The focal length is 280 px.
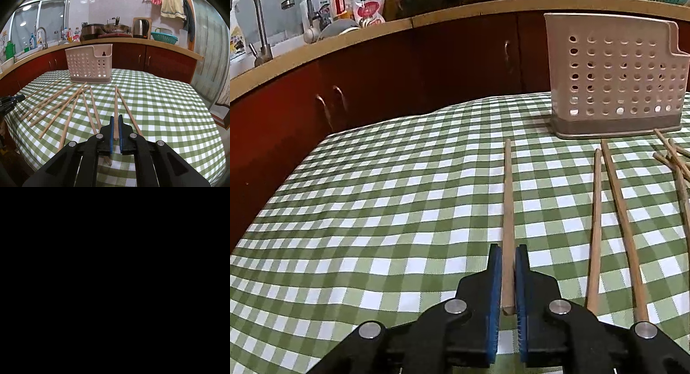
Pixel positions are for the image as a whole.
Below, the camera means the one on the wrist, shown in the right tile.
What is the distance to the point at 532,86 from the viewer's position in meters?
0.743

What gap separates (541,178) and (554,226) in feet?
0.215

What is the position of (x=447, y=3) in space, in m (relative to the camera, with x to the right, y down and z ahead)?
(-0.076, -0.673, 0.860)

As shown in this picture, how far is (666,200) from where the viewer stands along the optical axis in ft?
0.613

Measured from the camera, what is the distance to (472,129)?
371 mm

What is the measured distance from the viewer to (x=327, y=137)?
1.607ft

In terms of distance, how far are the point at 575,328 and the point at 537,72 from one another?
0.765m

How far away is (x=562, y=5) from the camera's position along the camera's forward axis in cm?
55.5

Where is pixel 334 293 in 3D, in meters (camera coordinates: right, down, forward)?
(-0.097, 0.077, 0.180)

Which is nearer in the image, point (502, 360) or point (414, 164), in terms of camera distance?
point (502, 360)

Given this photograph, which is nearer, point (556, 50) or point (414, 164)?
point (556, 50)

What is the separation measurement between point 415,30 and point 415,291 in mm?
863

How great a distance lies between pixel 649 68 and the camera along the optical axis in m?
0.234

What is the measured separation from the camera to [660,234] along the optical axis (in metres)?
0.162

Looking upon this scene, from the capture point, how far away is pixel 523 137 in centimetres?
32.5

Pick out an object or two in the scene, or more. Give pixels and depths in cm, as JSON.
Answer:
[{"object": "rack", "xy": [617, 80], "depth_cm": 24.9}]

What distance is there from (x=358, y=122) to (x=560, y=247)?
0.651 metres

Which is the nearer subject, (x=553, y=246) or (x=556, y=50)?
(x=553, y=246)
